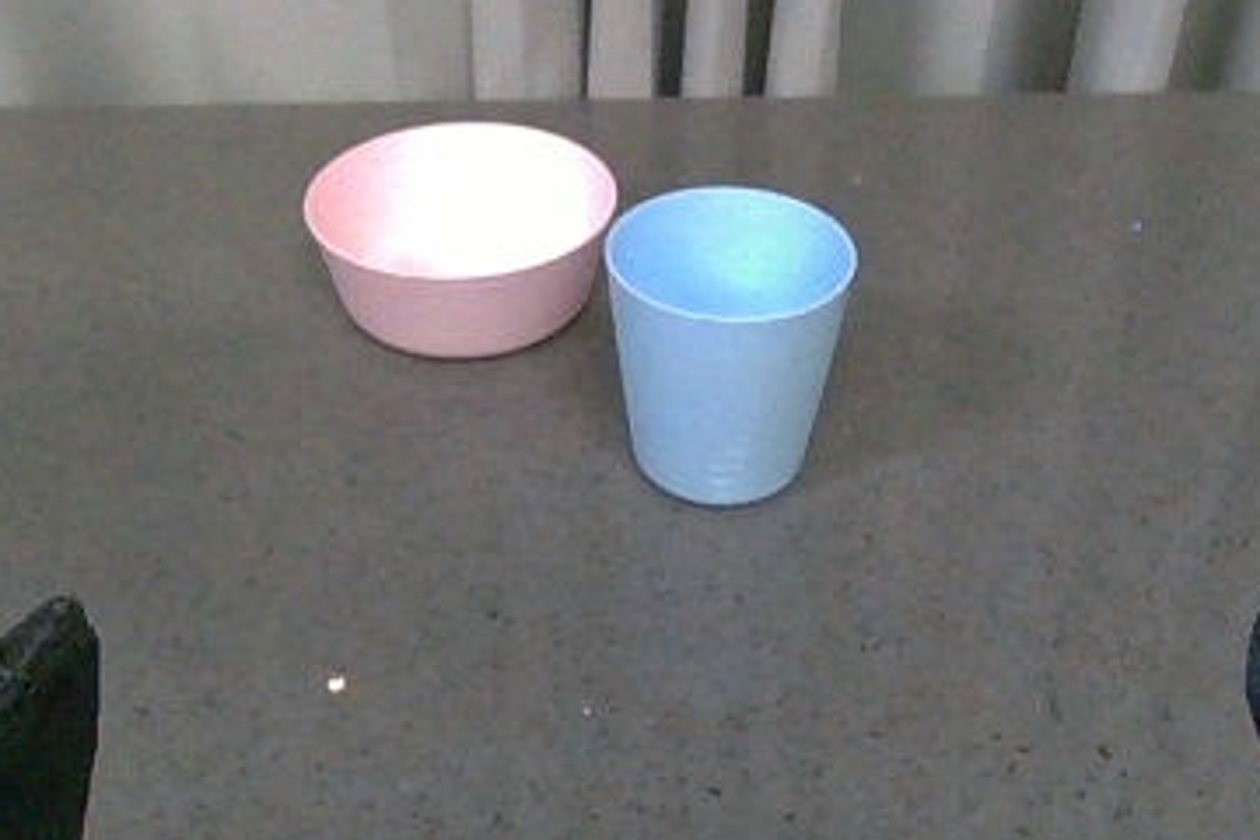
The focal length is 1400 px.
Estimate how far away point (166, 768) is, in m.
0.364
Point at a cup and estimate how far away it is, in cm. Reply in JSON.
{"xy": [729, 281], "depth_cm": 46.5}
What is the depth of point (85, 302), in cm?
55.4
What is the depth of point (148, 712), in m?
0.380
